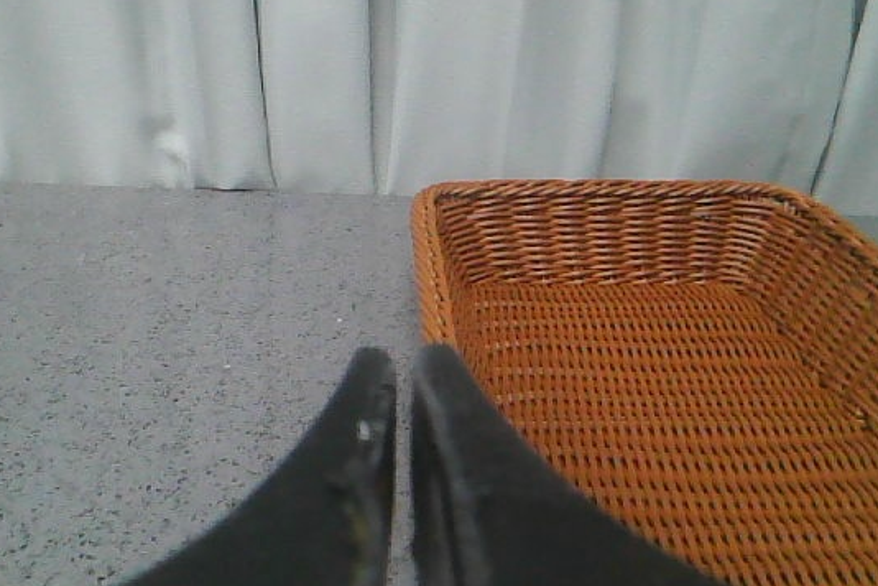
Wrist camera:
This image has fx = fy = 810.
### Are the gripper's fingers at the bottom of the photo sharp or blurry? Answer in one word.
Blurry

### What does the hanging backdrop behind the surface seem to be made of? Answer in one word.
Fabric

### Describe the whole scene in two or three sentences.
An empty orange-brown woven basket sits on the right side of a grey speckled surface, and the left side of the surface is clear. Pale curtains hang across the background. Two dark gripper fingers reach in from the bottom of the view.

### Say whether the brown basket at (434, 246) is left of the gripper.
No

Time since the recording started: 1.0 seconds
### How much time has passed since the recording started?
1.0 seconds have passed since the recording started.

